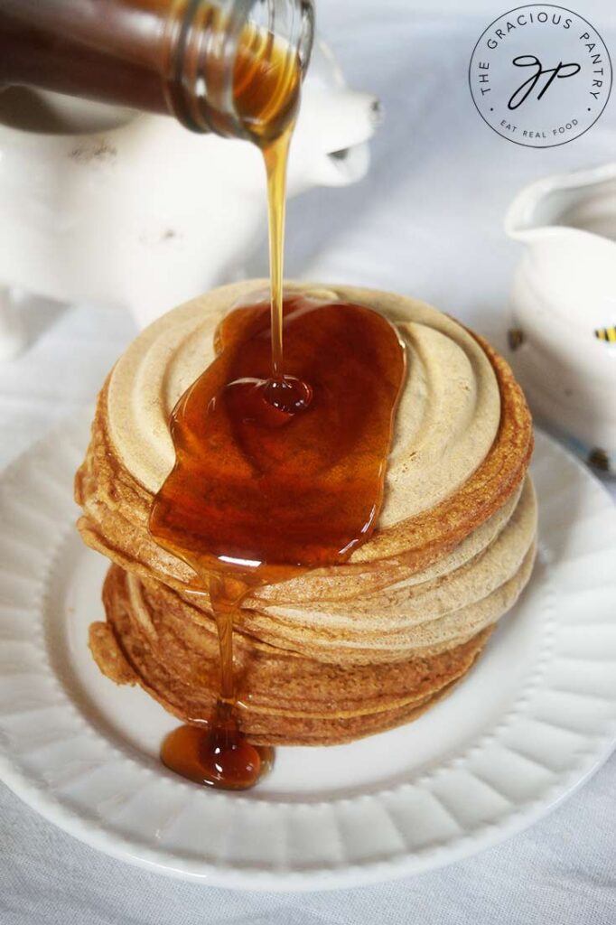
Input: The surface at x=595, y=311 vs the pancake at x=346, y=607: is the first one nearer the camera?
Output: no
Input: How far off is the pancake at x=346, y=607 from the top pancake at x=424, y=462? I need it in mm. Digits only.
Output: 43
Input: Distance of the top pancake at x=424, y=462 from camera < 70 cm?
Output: yes
